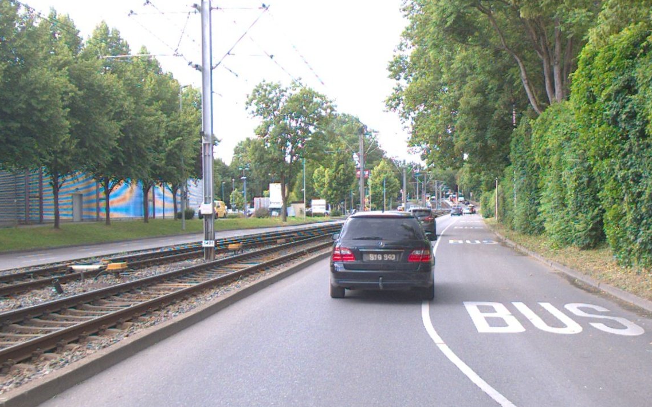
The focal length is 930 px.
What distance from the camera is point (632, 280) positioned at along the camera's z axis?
17.0 meters

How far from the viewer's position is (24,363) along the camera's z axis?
9325 millimetres

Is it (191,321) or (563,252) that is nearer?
(191,321)

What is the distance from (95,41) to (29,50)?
19647mm

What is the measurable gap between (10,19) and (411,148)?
29.7 meters

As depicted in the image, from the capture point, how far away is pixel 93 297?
51.0 ft

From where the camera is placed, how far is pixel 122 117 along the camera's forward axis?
63677mm

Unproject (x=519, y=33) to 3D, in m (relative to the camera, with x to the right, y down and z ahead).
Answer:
(8.10, -6.76, 38.28)

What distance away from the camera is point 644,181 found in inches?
701

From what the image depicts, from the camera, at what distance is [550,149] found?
3083 cm

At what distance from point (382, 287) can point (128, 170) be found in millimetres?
52207

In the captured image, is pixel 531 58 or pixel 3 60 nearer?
pixel 531 58

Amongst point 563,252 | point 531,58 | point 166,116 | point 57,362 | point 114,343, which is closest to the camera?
point 57,362

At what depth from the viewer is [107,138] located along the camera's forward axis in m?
57.7

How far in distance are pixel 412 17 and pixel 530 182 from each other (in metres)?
24.9

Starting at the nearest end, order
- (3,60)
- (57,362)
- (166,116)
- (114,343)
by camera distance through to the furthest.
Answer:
(57,362) → (114,343) → (3,60) → (166,116)

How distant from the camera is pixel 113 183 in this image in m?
67.0

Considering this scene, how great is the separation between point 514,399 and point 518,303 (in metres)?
7.98

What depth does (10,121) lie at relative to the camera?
46.4m

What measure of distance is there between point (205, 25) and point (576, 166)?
1177cm

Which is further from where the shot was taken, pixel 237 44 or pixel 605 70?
pixel 237 44

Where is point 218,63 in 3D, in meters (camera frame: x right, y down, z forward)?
(-3.18, -3.95, 27.61)

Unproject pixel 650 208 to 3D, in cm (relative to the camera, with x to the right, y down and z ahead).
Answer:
(638, 8, 1791)
